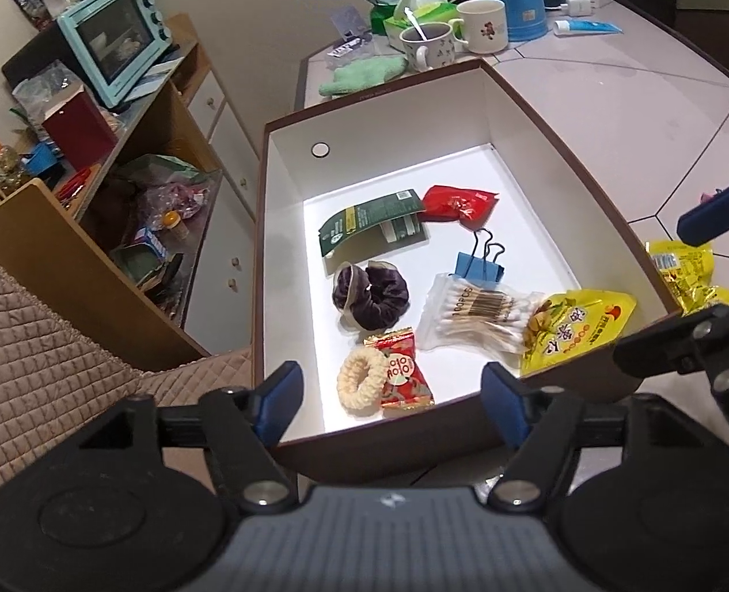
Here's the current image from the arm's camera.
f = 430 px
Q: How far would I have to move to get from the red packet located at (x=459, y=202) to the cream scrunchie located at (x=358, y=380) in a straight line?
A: 8 inches
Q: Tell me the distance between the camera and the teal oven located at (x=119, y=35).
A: 35 inches
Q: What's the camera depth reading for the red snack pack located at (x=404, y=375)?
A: 13 inches
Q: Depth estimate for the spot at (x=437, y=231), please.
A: 17 inches
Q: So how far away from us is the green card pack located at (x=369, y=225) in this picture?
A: 16 inches
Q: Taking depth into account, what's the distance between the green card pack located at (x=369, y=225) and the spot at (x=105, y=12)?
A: 41 inches
